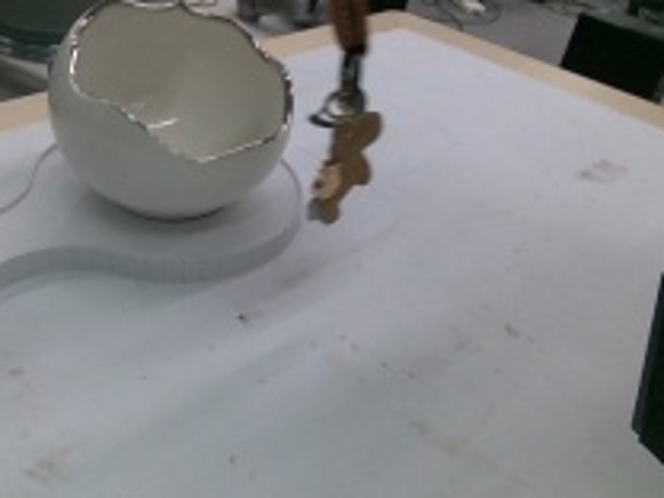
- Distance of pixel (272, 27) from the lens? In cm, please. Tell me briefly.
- Pixel (272, 27) is at a depth of 256.5 centimetres.
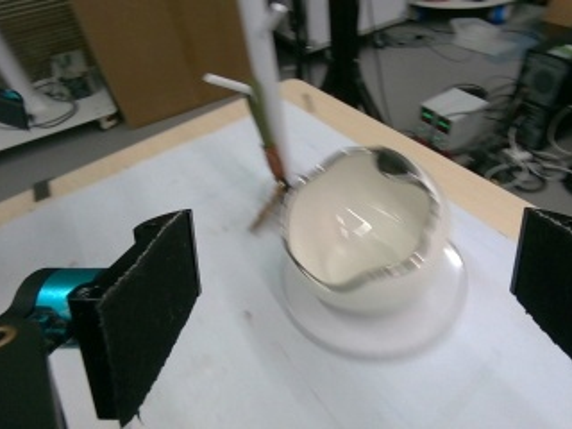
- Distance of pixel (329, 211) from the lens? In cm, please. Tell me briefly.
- Pixel (329, 211) is at a depth of 33.9 centimetres.
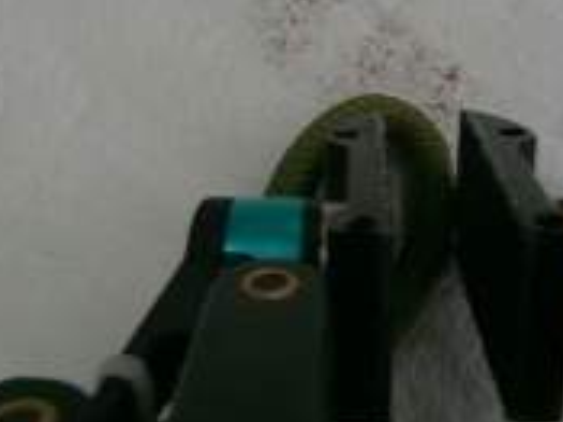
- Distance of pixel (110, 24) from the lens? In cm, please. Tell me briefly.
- Pixel (110, 24) is at a depth of 12.3 centimetres.
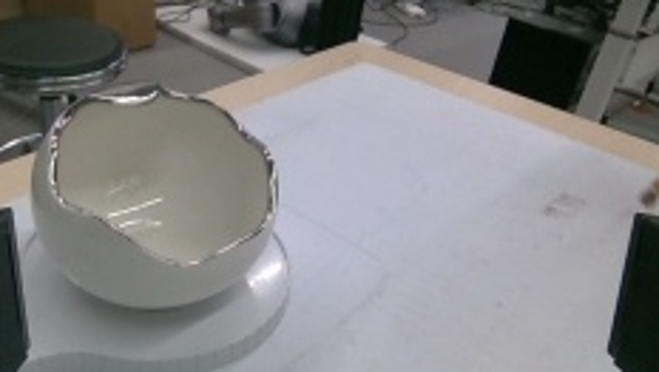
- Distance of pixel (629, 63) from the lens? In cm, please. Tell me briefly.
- Pixel (629, 63) is at a depth of 212.2 centimetres.
